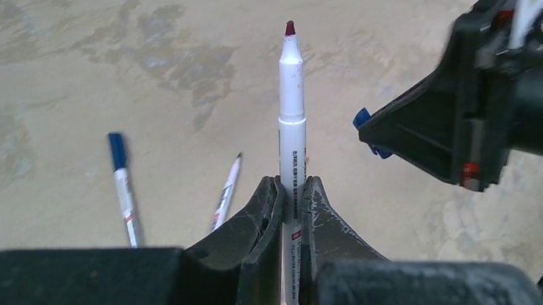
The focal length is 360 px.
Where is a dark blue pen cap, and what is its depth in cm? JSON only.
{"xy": [116, 142], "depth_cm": 35.0}
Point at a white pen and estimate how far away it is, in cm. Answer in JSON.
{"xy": [290, 121], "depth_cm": 12.1}
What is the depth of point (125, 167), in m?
0.346
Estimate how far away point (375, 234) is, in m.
0.384
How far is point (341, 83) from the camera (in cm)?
45.6
